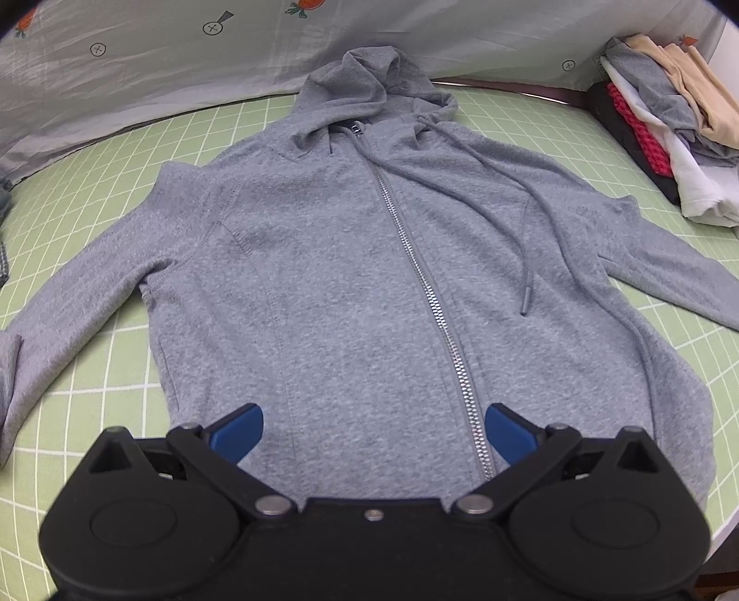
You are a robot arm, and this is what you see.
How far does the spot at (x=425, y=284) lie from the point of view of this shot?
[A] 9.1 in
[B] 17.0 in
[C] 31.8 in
A
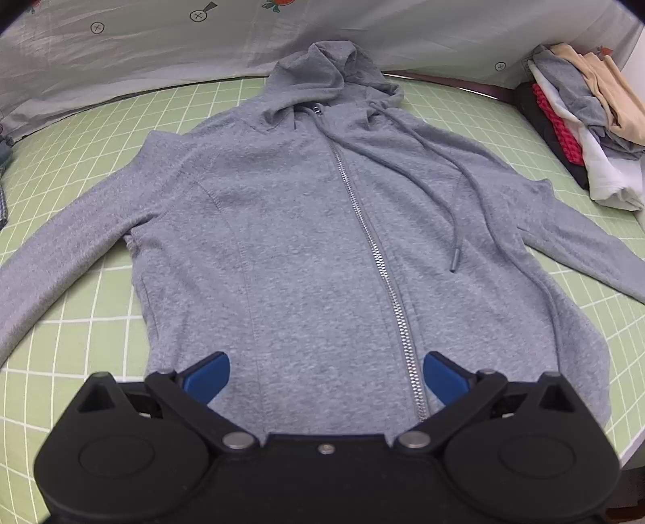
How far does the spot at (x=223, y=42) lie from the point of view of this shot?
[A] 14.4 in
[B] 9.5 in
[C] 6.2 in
A
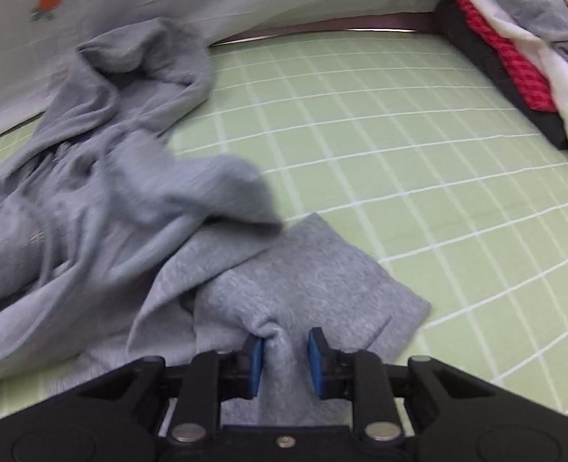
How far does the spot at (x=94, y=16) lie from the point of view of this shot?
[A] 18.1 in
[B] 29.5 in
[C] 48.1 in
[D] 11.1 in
D
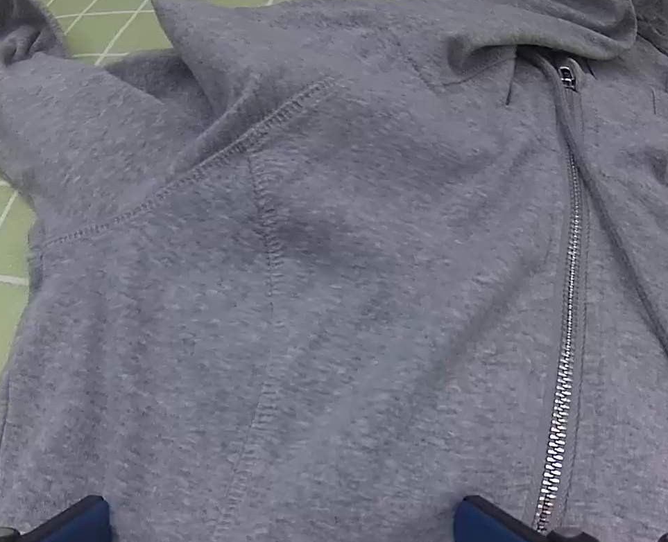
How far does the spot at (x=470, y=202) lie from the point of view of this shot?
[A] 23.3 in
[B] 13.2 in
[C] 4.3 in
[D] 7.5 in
D
